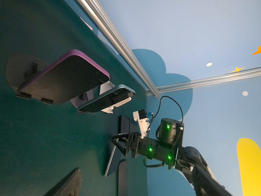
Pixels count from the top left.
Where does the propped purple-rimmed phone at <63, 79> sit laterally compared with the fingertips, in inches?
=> 4.3in to the left
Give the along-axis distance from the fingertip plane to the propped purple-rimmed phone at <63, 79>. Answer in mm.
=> 109mm
